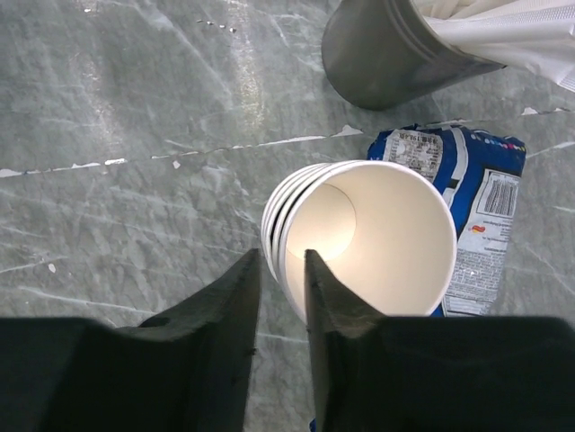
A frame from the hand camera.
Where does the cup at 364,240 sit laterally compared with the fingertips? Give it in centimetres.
Probably 5.5 cm to the right.

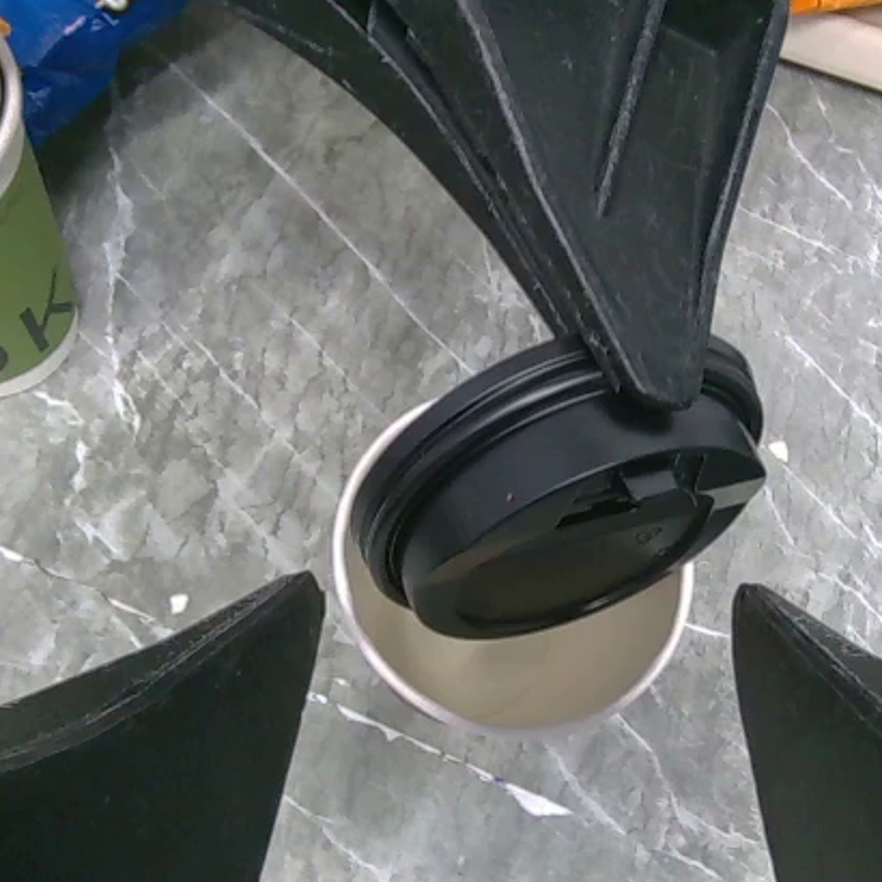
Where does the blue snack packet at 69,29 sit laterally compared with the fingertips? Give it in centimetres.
Probably 16.7 cm to the left.

